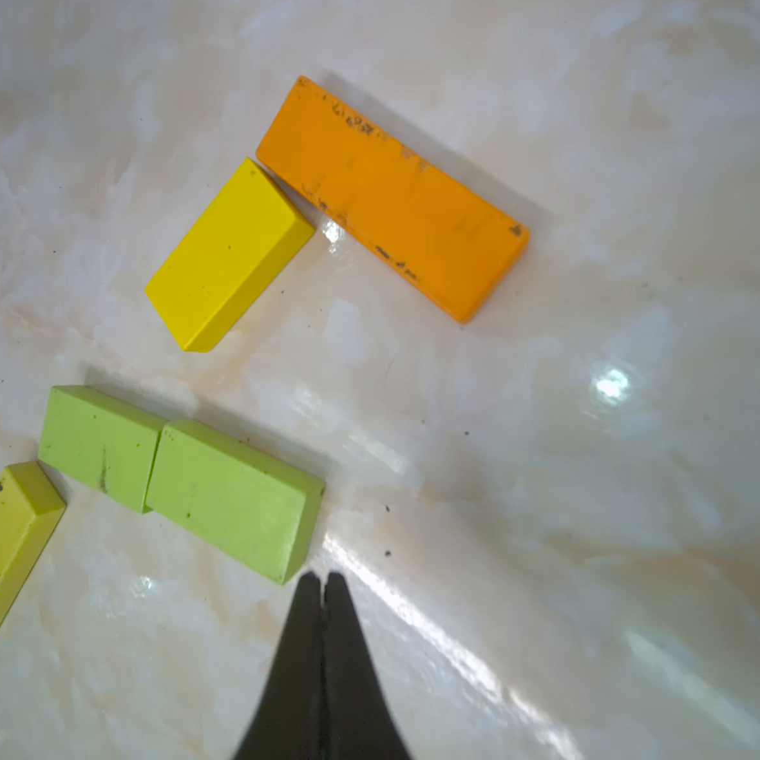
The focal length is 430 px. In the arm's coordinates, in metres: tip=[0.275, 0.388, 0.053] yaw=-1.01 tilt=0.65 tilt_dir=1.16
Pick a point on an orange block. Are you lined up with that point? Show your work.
Orange block: at (443, 237)
Spot straight below the gripper: (389, 542)
Offset right in the image ≈ 0.019 m
Offset up in the image ≈ 0.085 m
Image right, in the arm's axes = (cos(yaw), sin(yaw)) = (cos(-1.01), sin(-1.01)) = (0.532, -0.847)
Image up, in the arm's axes = (-sin(yaw), cos(yaw)) = (0.847, 0.532)
Move = offset right × image right + offset up × image up = 0.019 × (0.532, -0.847) + 0.085 × (0.847, 0.532) = (0.082, 0.029) m
New position = tip + move = (0.275, 0.388) + (0.082, 0.029) = (0.357, 0.417) m
Distance to move = √(0.082² + 0.029²) = 0.087 m
Lined up (within 0.02 m)? 0.087 ≥ 0.02, so no
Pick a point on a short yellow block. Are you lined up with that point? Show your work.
Short yellow block: at (250, 232)
Spot straight below the gripper: (389, 542)
Offset right in the image ≈ -0.044 m
Offset up in the image ≈ 0.094 m
Image right, in the arm's axes = (cos(yaw), sin(yaw)) = (cos(-1.01), sin(-1.01)) = (0.532, -0.847)
Image up, in the arm's axes = (-sin(yaw), cos(yaw)) = (0.847, 0.532)
Move = offset right × image right + offset up × image up = -0.044 × (0.532, -0.847) + 0.094 × (0.847, 0.532) = (0.056, 0.087) m
New position = tip + move = (0.275, 0.388) + (0.056, 0.087) = (0.331, 0.475) m
Distance to move = √(0.056² + 0.087²) = 0.103 m
Lined up (within 0.02 m)? 0.103 ≥ 0.02, so no
